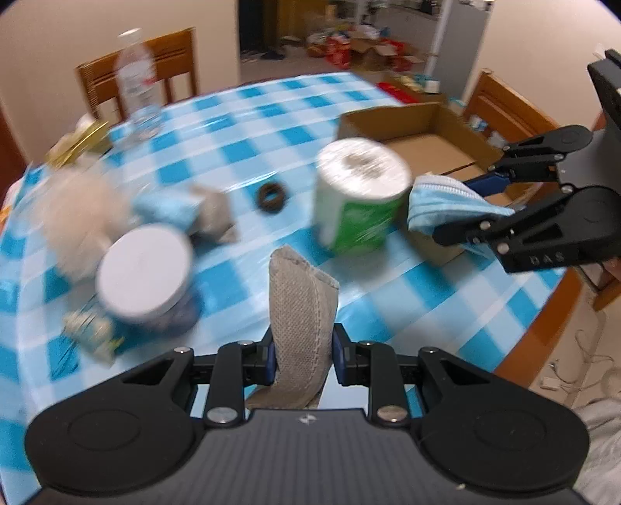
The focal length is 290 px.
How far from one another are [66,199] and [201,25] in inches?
78.39

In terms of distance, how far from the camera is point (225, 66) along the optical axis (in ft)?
5.719

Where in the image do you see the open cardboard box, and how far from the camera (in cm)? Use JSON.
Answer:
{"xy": [431, 148], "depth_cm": 47.8}

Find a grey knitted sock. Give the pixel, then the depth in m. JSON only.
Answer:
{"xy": [301, 311], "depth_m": 0.130}

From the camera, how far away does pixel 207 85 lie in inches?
70.68

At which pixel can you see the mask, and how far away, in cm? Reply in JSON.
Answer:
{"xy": [446, 202], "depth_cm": 17.8}

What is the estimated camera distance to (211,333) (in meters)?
0.279

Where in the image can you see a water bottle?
[136,78]

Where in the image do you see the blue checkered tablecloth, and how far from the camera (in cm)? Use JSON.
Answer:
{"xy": [408, 295], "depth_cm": 32.0}

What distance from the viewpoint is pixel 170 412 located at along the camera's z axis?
5.6 cm

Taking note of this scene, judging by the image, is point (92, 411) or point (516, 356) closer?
point (92, 411)

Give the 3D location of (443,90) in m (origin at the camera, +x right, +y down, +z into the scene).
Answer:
(1.087, -1.364, 1.826)

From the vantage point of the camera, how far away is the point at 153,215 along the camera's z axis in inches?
10.87

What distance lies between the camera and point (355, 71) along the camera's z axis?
8.801 ft

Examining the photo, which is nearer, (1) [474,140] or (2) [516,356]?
(2) [516,356]

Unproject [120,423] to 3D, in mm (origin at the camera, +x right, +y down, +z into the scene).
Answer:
(-43, 37, 49)

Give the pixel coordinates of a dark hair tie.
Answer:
(272,197)

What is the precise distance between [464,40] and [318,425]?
245.8cm

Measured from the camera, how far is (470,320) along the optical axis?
306 millimetres

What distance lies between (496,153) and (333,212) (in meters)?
0.357

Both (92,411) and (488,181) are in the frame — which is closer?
(92,411)

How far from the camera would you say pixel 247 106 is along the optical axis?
0.542 meters

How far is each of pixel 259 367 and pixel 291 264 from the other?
0.052 meters
